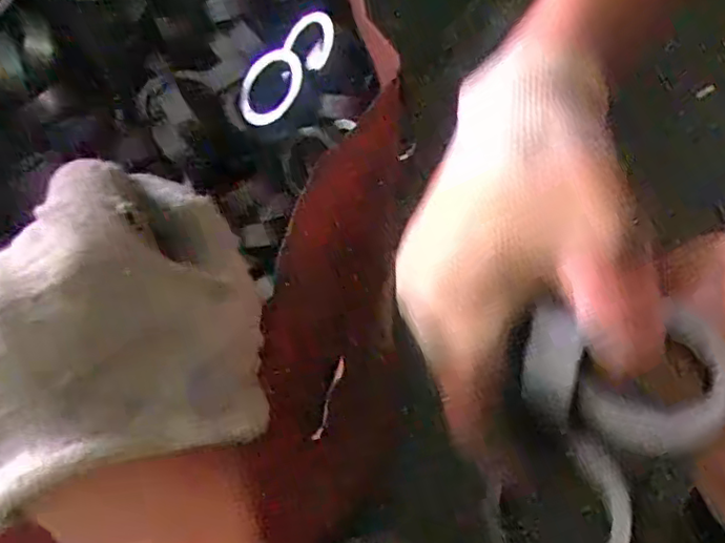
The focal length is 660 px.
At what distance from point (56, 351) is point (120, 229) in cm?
3.7

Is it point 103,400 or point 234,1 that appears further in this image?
point 234,1

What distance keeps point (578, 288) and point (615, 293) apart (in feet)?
0.036

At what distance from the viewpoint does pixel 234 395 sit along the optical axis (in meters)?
0.194

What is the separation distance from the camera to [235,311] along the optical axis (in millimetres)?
196

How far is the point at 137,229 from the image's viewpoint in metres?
0.191

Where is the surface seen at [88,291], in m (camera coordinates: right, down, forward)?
(-0.073, 0.005, 0.177)

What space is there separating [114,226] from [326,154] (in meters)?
0.284

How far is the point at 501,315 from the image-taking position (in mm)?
208

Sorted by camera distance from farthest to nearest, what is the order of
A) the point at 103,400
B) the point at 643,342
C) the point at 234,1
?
the point at 234,1, the point at 643,342, the point at 103,400

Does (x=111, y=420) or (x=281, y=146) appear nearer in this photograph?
(x=111, y=420)

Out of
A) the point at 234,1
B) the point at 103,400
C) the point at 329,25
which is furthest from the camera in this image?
the point at 234,1

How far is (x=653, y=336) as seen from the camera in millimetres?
200

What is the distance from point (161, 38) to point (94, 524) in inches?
17.42

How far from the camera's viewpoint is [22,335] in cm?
17.4

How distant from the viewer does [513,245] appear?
0.207 m

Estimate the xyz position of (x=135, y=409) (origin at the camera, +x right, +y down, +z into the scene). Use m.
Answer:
(-0.062, 0.037, 0.182)

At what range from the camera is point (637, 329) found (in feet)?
0.655

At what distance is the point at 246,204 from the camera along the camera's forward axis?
46.3 centimetres

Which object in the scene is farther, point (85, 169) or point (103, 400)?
point (85, 169)

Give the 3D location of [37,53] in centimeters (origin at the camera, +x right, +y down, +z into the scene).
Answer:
(-21.8, -14.7, 44.8)

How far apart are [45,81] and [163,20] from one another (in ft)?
0.351
